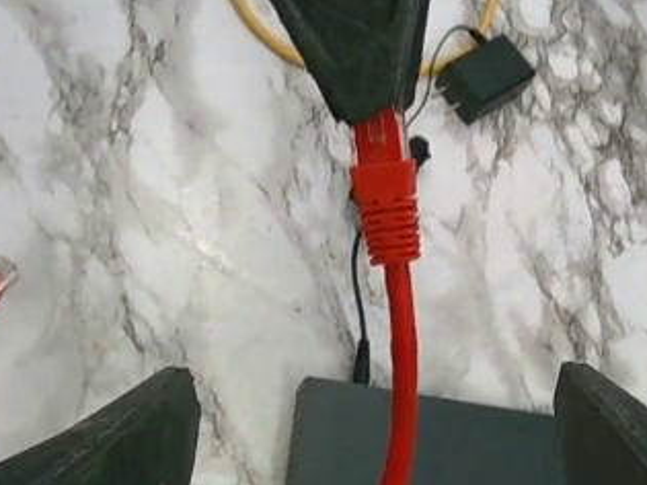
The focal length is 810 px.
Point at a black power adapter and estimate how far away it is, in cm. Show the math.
Pixel: (491, 72)
Edges: (450, 102), (520, 55)
Span in pixels = sqrt((520 - 450)^2 + (102 - 55)^2) = 84 px
Real span: about 5.3 cm
Depth = focal length * real span / span in pixels = 810 * 5.3 / 84 = 51.1 cm
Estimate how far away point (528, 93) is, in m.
0.516
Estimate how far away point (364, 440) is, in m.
0.378
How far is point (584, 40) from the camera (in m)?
0.549
